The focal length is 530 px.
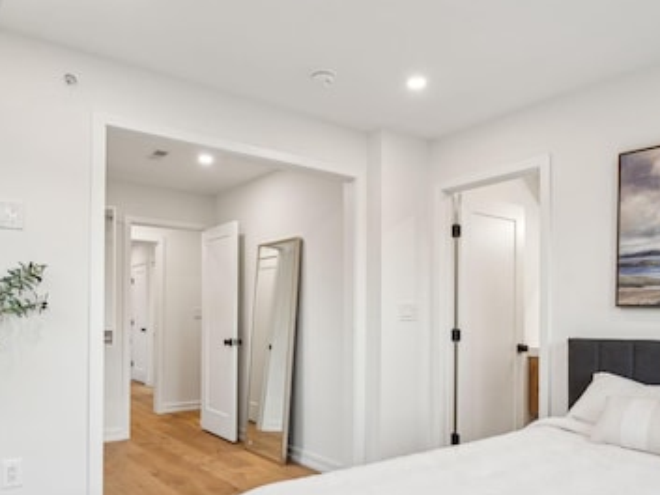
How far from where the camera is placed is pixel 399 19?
8.14ft

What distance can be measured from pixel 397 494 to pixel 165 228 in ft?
17.3

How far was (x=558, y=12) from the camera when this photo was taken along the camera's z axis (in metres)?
2.39

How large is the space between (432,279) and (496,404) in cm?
116

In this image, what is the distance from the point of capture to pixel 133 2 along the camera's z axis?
239 cm

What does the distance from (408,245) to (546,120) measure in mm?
1215

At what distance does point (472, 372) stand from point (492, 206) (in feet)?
4.36

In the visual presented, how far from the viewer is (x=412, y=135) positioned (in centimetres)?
398

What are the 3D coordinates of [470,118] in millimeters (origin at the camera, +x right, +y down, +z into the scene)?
(941, -846, 3627)

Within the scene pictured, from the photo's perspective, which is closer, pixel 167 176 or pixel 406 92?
pixel 406 92

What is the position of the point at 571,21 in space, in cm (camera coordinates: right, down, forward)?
(108, -100, 245)

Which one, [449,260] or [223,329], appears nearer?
[449,260]

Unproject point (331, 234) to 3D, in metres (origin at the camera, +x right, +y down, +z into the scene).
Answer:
(0.02, -0.09, 4.30)

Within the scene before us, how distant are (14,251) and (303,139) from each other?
183 cm

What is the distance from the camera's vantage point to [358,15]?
8.08ft

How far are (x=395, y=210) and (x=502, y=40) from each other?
1.46 meters

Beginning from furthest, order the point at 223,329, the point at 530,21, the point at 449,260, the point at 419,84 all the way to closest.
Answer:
the point at 223,329, the point at 449,260, the point at 419,84, the point at 530,21

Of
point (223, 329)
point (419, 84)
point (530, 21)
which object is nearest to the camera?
point (530, 21)

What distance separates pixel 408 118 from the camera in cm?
365

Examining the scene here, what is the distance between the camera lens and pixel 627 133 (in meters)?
2.88

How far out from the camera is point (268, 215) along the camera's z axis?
511 cm

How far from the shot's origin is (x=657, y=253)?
8.67 ft
